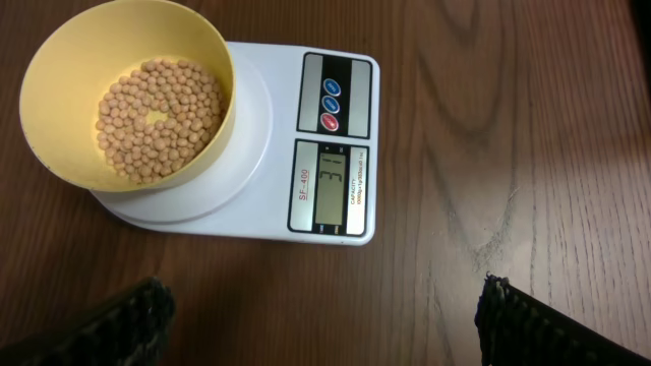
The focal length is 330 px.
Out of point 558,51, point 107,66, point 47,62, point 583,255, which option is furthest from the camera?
point 558,51

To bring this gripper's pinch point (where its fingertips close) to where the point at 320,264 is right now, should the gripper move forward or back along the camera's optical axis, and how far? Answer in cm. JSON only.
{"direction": "forward", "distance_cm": 14.9}

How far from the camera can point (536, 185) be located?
0.26 metres

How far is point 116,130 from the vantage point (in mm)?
216

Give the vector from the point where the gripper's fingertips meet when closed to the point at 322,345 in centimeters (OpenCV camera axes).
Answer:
(-0.2, 8.0, 13.6)

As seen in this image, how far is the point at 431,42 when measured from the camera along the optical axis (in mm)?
290

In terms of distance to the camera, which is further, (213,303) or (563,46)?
(563,46)

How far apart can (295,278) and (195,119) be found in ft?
0.43

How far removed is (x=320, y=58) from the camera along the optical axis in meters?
0.26

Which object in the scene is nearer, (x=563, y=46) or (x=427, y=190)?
(x=427, y=190)

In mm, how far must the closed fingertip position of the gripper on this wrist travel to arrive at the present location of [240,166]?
148

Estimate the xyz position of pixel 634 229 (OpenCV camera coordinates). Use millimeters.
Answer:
(234, 35, 250)

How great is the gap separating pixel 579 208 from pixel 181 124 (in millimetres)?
300

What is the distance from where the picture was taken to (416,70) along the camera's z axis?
0.28 meters

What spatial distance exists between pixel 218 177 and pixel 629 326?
1.007 feet

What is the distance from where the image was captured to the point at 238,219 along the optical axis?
229mm

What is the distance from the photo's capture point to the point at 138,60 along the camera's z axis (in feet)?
0.75

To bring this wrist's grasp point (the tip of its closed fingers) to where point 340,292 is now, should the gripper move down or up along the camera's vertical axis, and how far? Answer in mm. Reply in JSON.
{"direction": "down", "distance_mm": 46}

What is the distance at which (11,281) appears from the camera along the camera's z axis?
0.24 metres

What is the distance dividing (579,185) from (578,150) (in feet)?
0.10

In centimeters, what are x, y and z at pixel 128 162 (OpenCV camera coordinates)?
(-12.8, -1.4, 21.1)

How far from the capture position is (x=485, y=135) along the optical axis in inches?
10.58

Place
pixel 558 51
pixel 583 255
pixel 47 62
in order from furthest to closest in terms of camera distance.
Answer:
pixel 558 51
pixel 583 255
pixel 47 62

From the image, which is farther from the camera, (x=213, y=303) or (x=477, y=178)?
(x=477, y=178)

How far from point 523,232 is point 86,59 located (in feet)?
1.07

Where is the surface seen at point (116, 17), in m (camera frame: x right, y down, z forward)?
(-0.131, -0.103, 0.203)

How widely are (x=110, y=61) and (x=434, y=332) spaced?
29.2 centimetres
